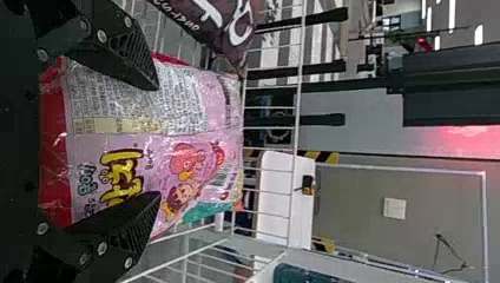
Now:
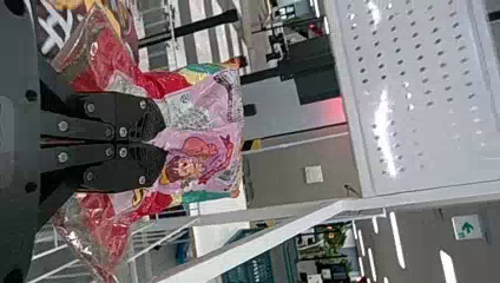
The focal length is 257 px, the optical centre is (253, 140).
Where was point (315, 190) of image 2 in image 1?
[393, 227]
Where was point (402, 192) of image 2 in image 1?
out of view
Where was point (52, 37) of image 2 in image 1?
out of view
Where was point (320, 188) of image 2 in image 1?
[399, 226]
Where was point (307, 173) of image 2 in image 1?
[385, 205]
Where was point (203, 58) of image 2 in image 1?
[295, 59]
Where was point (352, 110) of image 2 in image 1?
out of view
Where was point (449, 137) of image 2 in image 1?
out of view
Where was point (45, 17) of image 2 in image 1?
out of view
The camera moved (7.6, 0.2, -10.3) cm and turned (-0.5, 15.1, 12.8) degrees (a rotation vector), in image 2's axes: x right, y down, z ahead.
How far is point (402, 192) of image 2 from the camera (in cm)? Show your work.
Match in image 1: out of view, so can't triangulate
Estimated depth ≈ 34.1 cm
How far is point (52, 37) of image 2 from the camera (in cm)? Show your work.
Match in image 1: out of view, so can't triangulate
Estimated depth ≈ 25.0 cm
